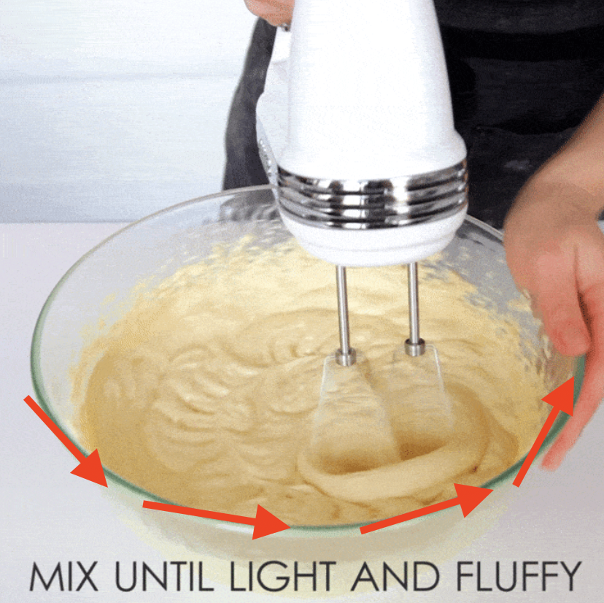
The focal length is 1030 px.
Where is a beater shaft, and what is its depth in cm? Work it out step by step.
Location: (343, 322)
Opposite edges: (340, 266), (346, 366)
Span in the image = √((346 - 340)² + (366 - 266)²) = 100 px
True span ≈ 4.9 cm
Distance from the camera = focal length · true span / span in the image = 1030 · 4.9 / 100 = 50.5 cm
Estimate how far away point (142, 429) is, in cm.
59.3
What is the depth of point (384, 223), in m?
0.390
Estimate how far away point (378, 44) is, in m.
0.376
